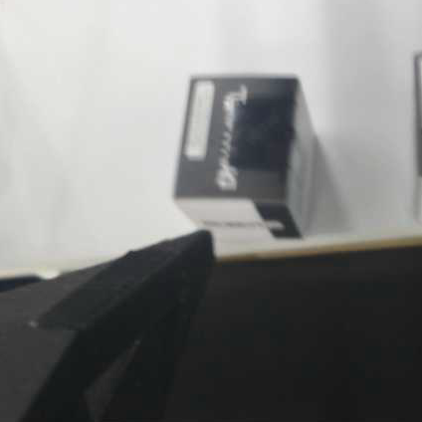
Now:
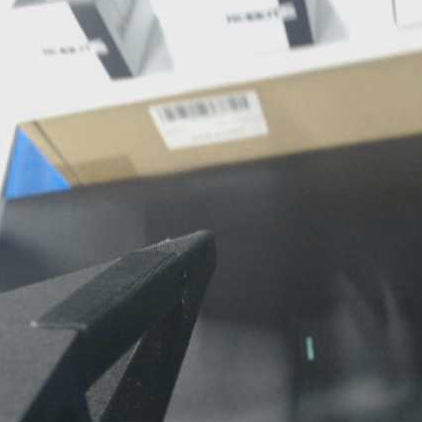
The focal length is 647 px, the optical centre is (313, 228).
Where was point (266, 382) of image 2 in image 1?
out of view
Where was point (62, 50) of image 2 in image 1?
[228, 225]
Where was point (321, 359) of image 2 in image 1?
out of view
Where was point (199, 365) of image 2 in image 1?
out of view
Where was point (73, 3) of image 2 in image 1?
[259, 203]
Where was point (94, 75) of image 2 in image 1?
[256, 238]
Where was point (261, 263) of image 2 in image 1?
[408, 389]
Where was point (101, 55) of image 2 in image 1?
[272, 229]
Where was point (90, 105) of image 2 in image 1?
[242, 253]
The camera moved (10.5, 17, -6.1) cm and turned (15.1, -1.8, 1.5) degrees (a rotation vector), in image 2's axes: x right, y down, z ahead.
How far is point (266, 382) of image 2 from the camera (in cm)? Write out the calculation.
In image 1: out of view, so can't triangulate
Depth ≈ 36.0 cm
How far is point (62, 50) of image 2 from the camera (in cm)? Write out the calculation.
In image 1: (228, 225)
Lens distortion: small
With the camera's turn undone = (228, 225) rotated by (-15.1, 1.8, -1.5) degrees = (248, 401)
Shift in y = 401 − 50 = 351 px
Pixels from centre = 401 − 228 = 173 px
Depth = (focal length × move down − pixels from centre × move ahead) ÷ shift = (647 × 17 − 173 × (-6.1)) ÷ 351 = (10999 − (-1055.3)) ÷ 351 = 12054.3 ÷ 351 = 34.3 cm
